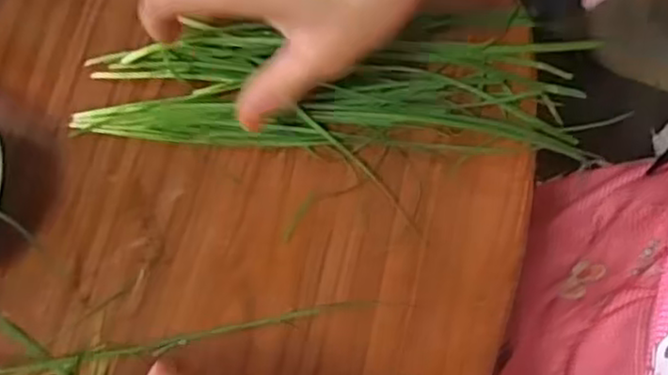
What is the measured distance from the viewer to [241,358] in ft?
1.226

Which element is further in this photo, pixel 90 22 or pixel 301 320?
pixel 90 22

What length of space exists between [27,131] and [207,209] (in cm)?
12.2

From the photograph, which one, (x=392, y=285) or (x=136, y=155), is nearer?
(x=392, y=285)

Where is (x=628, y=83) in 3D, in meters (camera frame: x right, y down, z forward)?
(0.497, -0.173, 1.161)

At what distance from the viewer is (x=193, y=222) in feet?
1.333

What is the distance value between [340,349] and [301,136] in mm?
123

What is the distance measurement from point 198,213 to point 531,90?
0.204 metres

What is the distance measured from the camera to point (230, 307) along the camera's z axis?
1.265 ft

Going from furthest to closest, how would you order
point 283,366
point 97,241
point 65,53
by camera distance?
point 65,53 > point 97,241 > point 283,366

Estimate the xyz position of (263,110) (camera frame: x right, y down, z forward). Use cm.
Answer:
(-3.4, -3.7, 36.4)

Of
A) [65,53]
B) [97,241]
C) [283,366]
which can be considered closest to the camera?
[283,366]

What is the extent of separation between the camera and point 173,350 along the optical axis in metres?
0.376

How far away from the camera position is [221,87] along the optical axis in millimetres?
417

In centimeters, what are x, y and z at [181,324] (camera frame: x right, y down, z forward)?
(-8.2, 7.6, 38.4)

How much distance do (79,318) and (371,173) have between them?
17.9 cm

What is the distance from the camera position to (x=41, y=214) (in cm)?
41.7

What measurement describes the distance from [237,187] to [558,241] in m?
0.283

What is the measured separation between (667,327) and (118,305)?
11.49 inches

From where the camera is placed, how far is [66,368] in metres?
0.382

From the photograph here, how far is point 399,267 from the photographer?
0.380 metres

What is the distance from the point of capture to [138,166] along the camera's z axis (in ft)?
1.372

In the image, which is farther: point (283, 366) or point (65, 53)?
point (65, 53)
